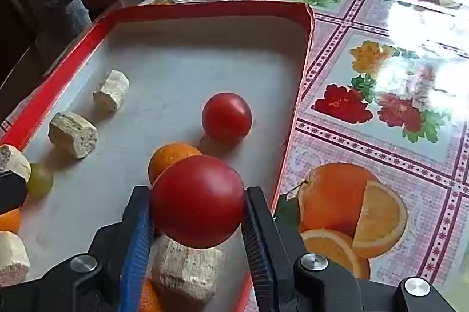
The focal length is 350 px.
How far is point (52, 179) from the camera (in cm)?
23.3
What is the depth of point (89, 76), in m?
0.322
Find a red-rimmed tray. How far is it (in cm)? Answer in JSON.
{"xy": [178, 54], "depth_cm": 30.8}
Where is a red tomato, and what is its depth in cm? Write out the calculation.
Position in the image: (197, 196)
Edges: (160, 175), (237, 227)
Span in pixels = √((237 - 160)² + (227 - 175)²) = 93 px
True span ≈ 3.0 cm
Depth = focal length × true span / span in pixels = 350 × 3.0 / 93 = 11.3 cm
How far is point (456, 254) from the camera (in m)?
0.132
